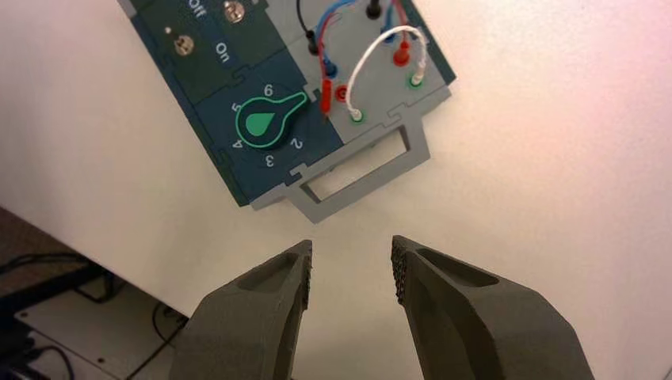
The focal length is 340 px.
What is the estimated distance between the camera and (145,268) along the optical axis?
412 millimetres

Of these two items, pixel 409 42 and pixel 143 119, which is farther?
pixel 143 119

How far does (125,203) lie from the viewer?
407 mm

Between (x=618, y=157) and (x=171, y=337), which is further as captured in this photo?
(x=171, y=337)

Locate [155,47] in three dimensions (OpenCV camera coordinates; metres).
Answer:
(-0.158, -0.131, 0.301)

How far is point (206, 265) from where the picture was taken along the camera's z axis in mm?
404

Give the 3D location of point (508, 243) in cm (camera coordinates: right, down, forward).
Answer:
(19.6, 5.7, 37.0)

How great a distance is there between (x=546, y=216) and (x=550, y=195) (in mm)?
23

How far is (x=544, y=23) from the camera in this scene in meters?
0.349

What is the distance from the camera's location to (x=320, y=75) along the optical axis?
0.289 m

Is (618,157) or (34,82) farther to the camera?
(34,82)

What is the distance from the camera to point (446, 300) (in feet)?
0.290

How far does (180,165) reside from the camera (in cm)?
39.6

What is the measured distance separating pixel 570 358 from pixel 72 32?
53.3 centimetres

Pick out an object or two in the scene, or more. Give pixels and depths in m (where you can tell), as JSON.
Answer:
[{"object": "green knob", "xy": [265, 122], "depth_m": 0.276}, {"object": "empty red socket", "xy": [342, 94]}, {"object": "white wire", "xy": [364, 61]}, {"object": "grey handle", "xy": [357, 178]}]

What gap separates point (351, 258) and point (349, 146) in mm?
150

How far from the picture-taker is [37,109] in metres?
0.408

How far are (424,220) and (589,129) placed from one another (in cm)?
19.7
